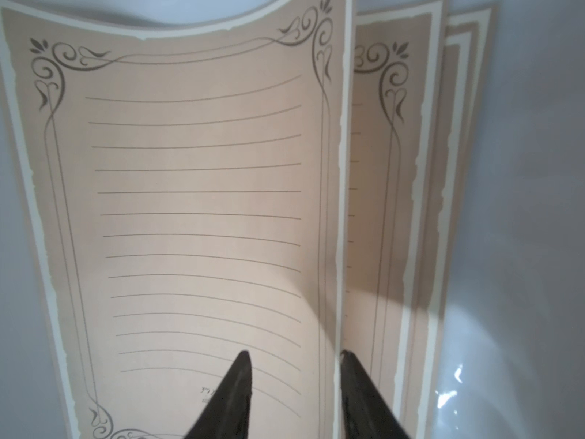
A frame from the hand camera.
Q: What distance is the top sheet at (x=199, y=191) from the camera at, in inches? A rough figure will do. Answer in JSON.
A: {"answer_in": 5}
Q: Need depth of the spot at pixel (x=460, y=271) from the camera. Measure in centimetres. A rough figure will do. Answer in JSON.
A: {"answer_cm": 10}
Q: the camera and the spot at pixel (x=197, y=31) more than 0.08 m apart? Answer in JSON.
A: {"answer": true}
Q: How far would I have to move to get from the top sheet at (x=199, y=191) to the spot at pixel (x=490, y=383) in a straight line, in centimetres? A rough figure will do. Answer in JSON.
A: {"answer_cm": 16}
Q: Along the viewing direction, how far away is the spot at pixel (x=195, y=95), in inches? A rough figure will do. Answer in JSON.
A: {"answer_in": 5}
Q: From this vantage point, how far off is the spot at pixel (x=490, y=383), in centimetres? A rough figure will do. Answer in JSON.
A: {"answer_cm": 10}
